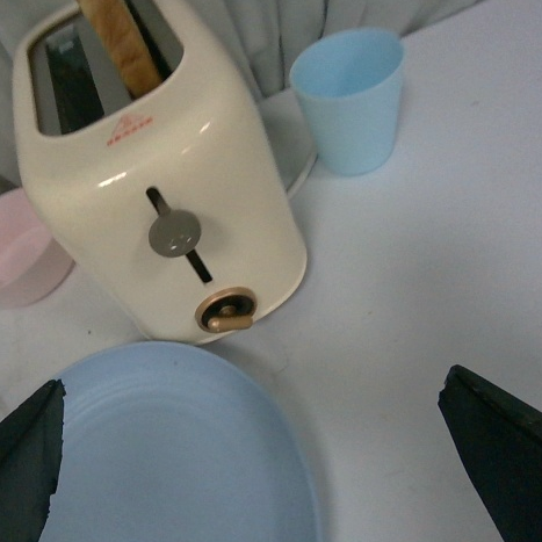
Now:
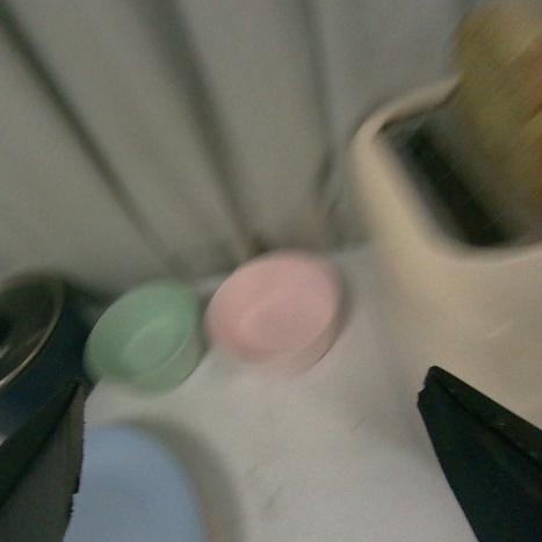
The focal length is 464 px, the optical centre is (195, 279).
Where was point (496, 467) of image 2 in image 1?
on the gripper
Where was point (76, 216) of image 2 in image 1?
out of view
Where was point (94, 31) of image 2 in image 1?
out of view
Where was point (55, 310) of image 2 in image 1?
out of view
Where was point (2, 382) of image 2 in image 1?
out of view
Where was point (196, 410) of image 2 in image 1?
out of view
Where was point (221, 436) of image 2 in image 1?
out of view
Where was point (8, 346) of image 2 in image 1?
out of view
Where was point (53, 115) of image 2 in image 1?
out of view
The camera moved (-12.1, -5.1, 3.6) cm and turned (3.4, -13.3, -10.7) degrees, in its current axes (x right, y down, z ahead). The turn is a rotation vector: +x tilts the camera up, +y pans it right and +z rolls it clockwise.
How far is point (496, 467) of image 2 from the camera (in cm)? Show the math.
Match in image 1: it moves with the camera, so can't triangulate
Estimated depth ≈ 7.8 cm
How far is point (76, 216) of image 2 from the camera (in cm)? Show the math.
Match in image 1: out of view, so can't triangulate
Estimated depth ≈ 43.5 cm
